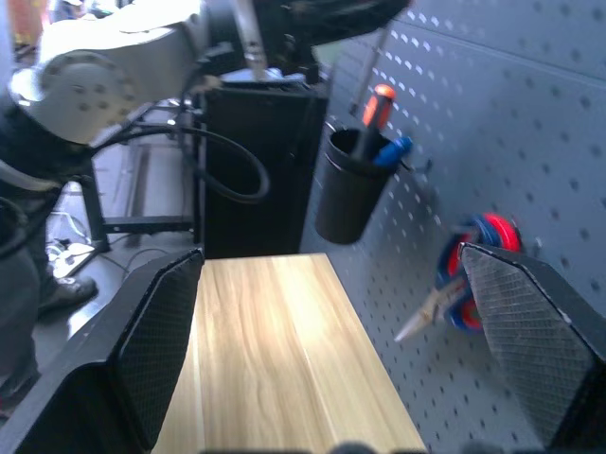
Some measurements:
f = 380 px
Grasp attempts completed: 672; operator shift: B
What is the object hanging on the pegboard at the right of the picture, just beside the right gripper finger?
A pair of scissors
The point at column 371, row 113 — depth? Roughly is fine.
39 centimeters.
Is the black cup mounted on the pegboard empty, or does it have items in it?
It has items in it
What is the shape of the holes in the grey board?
Round
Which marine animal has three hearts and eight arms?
The octopus
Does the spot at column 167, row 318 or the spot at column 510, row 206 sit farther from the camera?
The spot at column 510, row 206.
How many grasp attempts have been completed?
A total of 672 grasp attempts have been completed.
